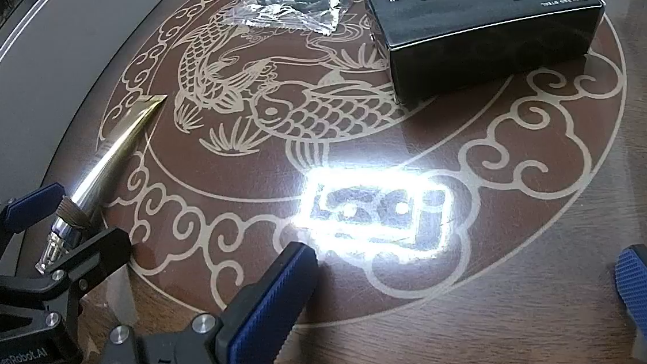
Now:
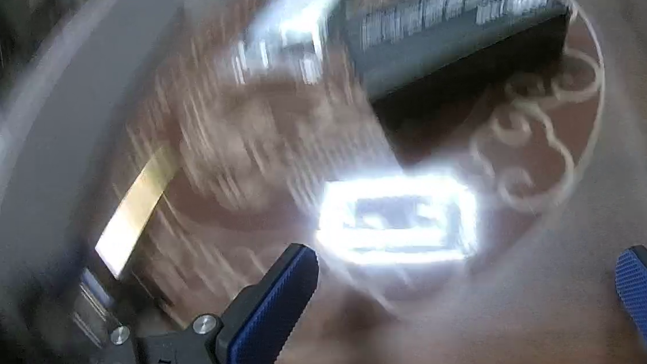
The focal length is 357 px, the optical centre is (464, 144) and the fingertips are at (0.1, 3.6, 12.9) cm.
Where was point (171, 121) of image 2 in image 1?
[169, 72]
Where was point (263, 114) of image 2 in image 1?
[268, 74]
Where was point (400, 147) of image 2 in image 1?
[410, 122]
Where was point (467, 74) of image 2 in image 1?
[491, 59]
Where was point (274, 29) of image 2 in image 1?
out of view
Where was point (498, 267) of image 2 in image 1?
[505, 256]
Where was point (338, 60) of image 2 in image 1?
[357, 27]
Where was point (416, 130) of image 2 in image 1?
[430, 107]
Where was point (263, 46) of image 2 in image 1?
[277, 7]
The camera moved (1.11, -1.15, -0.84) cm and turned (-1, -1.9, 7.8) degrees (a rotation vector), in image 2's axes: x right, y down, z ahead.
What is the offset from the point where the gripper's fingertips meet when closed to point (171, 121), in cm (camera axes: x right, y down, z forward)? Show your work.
Same point in image 1: (169, 72)
Lens distortion: too large to triangulate
Depth: about 21.3 cm
Right of the camera: about -23.4 cm
Down from the camera: about -1.8 cm
Offset = (right, down, depth) - fingertips = (-23.4, -1.8, 21.3) - (0.1, 3.6, 12.9) = (-23.5, -5.4, 8.4) cm
Would the fingertips close on that exact spot? no
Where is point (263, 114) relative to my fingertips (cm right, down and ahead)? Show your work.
Same point in image 1: (268, 74)
Lens distortion: too large to triangulate
Depth: about 19.6 cm
Right of the camera: about -12.5 cm
Down from the camera: about -1.8 cm
Offset = (right, down, depth) - fingertips = (-12.5, -1.8, 19.6) - (0.1, 3.6, 12.9) = (-12.6, -5.4, 6.7) cm
Would the fingertips close on that exact spot? no
